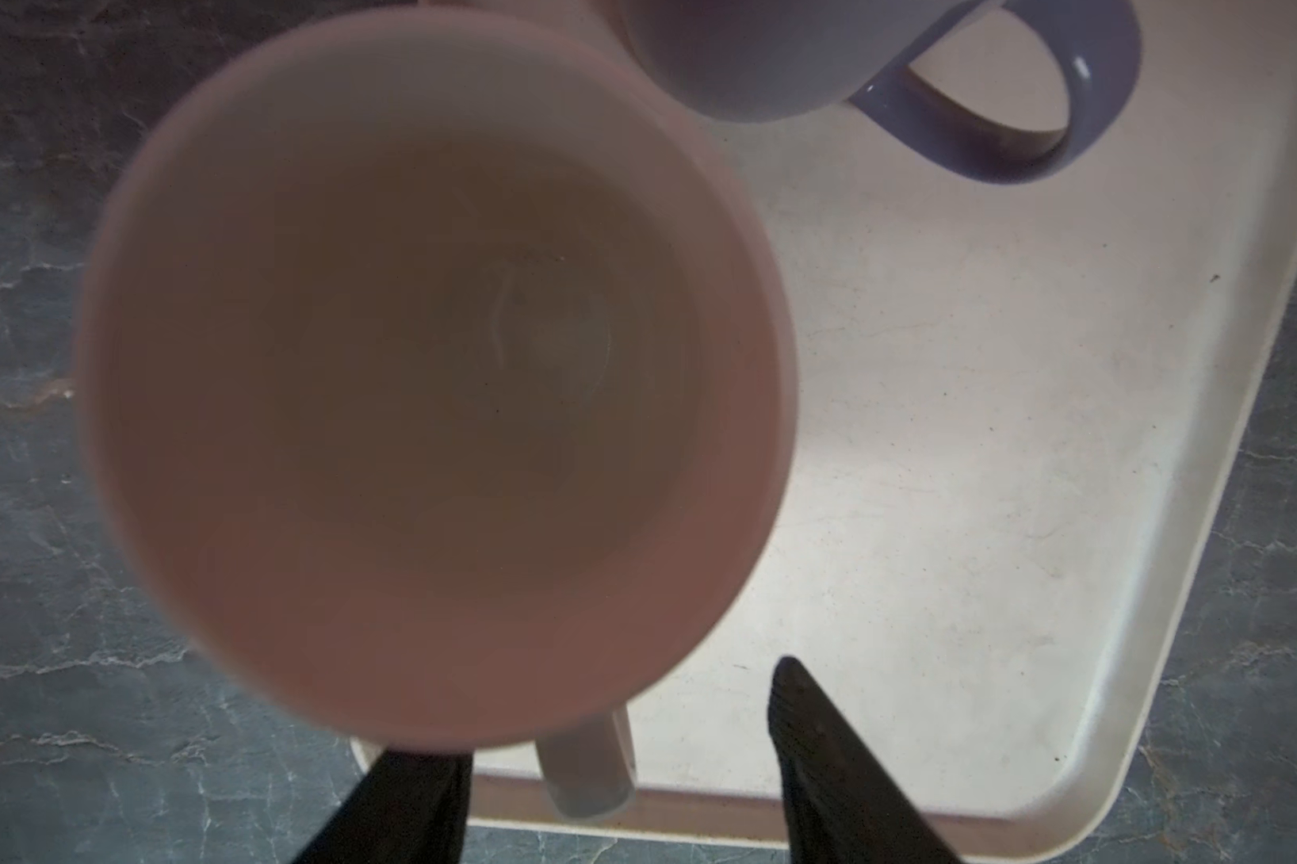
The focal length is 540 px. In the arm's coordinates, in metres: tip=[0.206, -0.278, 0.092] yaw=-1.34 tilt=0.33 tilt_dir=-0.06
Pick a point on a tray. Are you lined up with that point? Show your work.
Tray: pixel (980, 422)
Where the gripper would land: (623, 687)
Gap right in the picture ≈ 0.128 m
Gap up in the picture ≈ 0.025 m
Picture right, in the arm's axes = (cos(yaw), sin(yaw)) = (cos(-1.34), sin(-1.34)) = (0.229, -0.973)
Picture up, in the arm's axes = (-sin(yaw), cos(yaw)) = (0.973, 0.229)
Move = gap right × picture right + gap up × picture up = 0.128 × (0.229, -0.973) + 0.025 × (0.973, 0.229) = (0.054, -0.119) m
Goal = tip + move = (0.206, -0.278) + (0.054, -0.119) = (0.260, -0.397) m
Length of the move = √(0.054² + (-0.119)²) = 0.131 m
Lined up (within 0.02 m)? 0.131 ≥ 0.02, so no
